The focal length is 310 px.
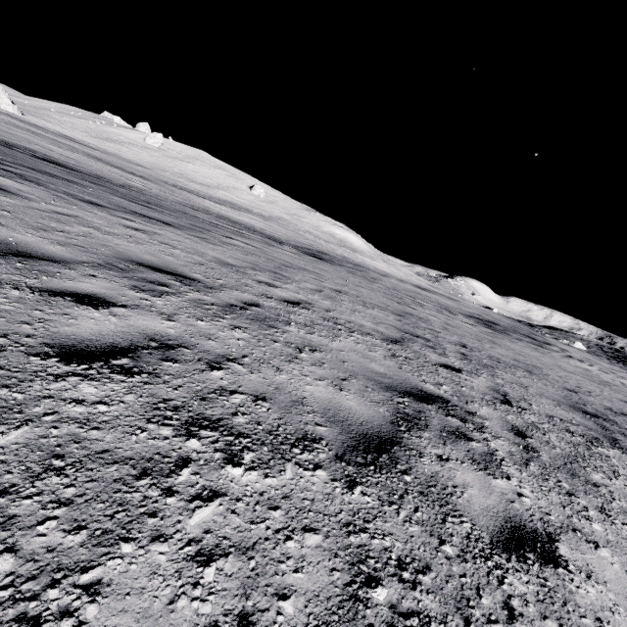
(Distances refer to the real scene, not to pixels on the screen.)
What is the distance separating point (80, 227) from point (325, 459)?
5.78m

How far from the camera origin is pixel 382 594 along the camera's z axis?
1419 mm

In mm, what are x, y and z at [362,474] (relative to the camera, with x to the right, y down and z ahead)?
(338, 1099, 2139)

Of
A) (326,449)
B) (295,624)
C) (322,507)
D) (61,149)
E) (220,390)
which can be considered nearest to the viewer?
(295,624)

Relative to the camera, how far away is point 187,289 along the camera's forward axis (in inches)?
175

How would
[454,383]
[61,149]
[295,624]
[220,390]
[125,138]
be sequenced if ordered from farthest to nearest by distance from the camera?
[125,138] > [61,149] > [454,383] > [220,390] > [295,624]

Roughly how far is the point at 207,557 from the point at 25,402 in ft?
4.15

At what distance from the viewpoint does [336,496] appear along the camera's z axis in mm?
1865

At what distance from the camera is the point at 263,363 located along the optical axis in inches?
124

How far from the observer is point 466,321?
1883cm

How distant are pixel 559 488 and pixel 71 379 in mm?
4260

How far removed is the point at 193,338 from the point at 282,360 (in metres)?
0.94

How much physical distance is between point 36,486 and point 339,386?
8.15 ft

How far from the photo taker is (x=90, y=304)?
2.95 metres

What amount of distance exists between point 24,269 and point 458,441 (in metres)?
4.65

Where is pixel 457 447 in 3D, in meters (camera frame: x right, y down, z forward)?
(1.39, 1.30, 3.05)

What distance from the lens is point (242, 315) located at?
428 centimetres

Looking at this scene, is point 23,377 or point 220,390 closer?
point 23,377

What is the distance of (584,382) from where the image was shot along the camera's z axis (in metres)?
12.3

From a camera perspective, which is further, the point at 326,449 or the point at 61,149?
the point at 61,149

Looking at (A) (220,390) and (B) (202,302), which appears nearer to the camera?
(A) (220,390)

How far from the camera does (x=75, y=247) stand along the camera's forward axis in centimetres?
432

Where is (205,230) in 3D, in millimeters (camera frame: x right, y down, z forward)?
(-4084, -3123, 11828)
